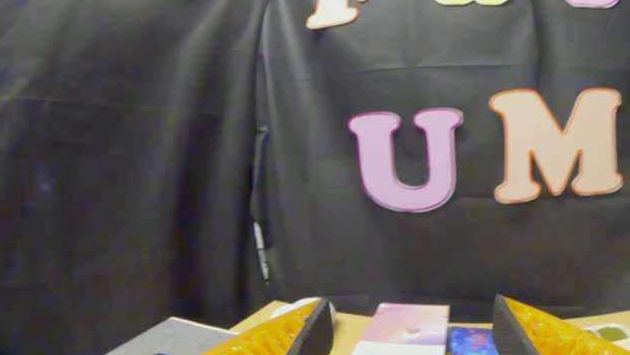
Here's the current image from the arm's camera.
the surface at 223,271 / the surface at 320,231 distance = 33.7 centimetres
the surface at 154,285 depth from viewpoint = 73.1 centimetres
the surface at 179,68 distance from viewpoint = 83.2 centimetres
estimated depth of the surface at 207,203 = 93.5 centimetres
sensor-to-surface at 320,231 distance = 100.6 centimetres
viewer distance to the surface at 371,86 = 90.5 centimetres
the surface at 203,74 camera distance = 90.3 centimetres
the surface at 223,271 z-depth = 95.0 centimetres
